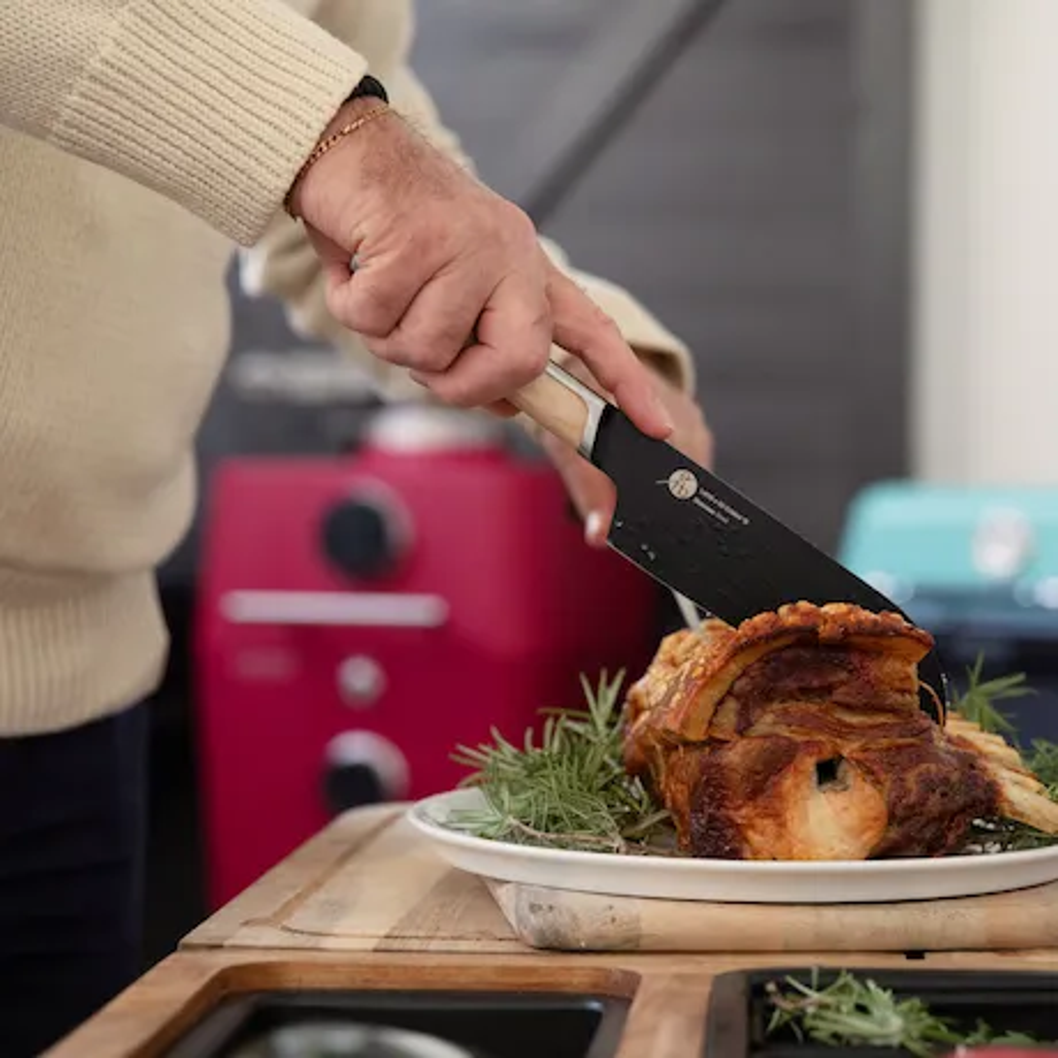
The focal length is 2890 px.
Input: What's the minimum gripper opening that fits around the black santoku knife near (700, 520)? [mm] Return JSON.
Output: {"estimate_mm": 46}
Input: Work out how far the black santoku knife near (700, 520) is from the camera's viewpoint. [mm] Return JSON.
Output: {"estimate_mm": 1159}
